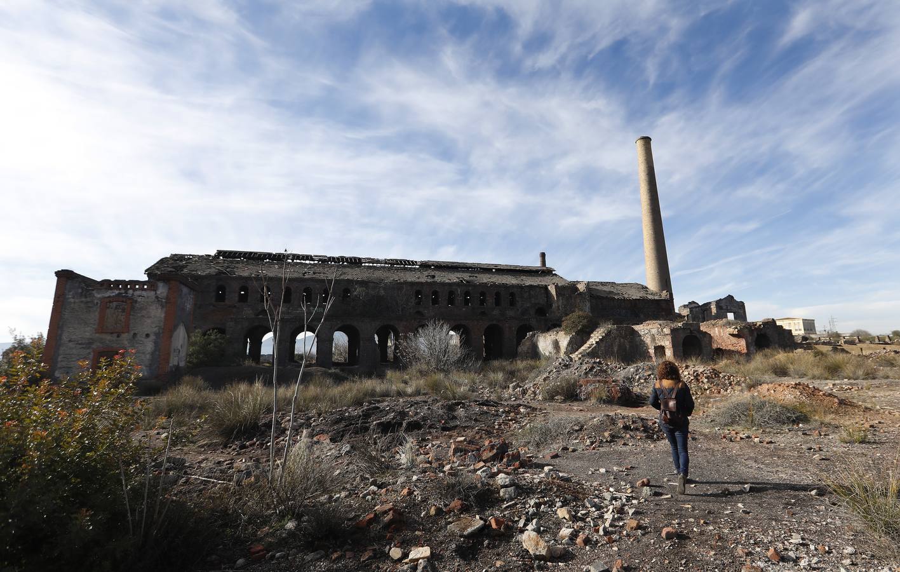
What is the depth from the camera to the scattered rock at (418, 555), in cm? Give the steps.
Opposite edges: (403, 561), (431, 552)
Actual size across the view ≈ 24.1 cm
Size in the image = √((431 - 403)² + (561 - 552)²) = 29 px
Focal length ≈ 430 px
Distance from the camera = focal length · actual size / size in the image = 430 · 24.1 / 29 = 357.3 cm
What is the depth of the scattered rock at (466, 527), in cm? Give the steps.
Opposite edges: (447, 530), (485, 522)
Actual size across the view ≈ 36.3 cm
Size in the image = √((485 - 447)² + (530 - 522)²) = 39 px
Distance from the camera = focal length · actual size / size in the image = 430 · 36.3 / 39 = 400.2 cm
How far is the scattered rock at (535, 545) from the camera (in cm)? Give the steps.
Opposite edges: (523, 533), (549, 558)
Actual size across the view ≈ 30.5 cm
Size in the image = √((549 - 523)² + (558 - 533)²) = 36 px
Distance from the camera = focal length · actual size / size in the image = 430 · 30.5 / 36 = 364.3 cm
